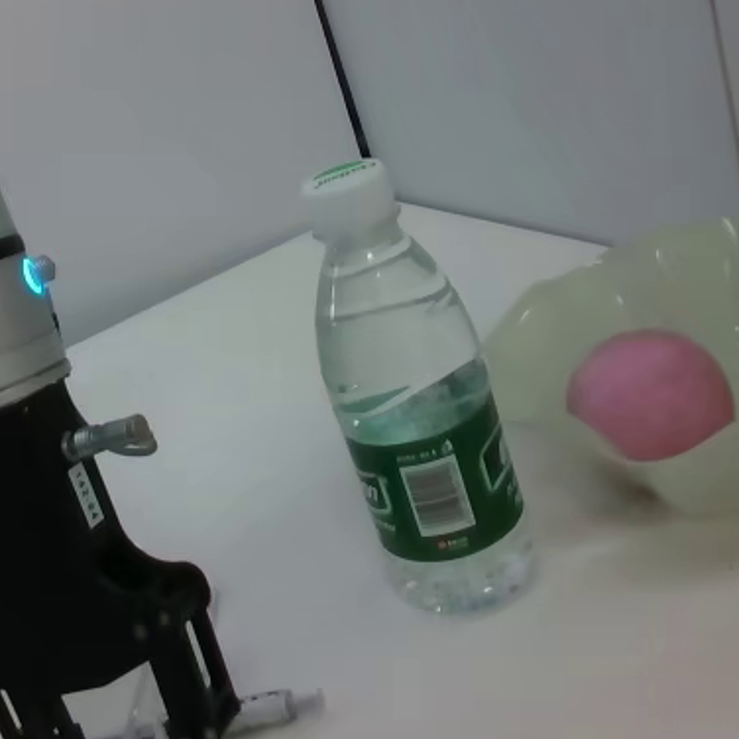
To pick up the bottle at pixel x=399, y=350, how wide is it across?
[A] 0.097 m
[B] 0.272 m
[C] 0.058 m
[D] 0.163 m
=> [C] 0.058 m
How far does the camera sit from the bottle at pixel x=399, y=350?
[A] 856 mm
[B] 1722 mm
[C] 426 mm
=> [C] 426 mm
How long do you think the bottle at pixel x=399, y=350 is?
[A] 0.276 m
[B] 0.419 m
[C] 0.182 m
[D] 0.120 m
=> [C] 0.182 m
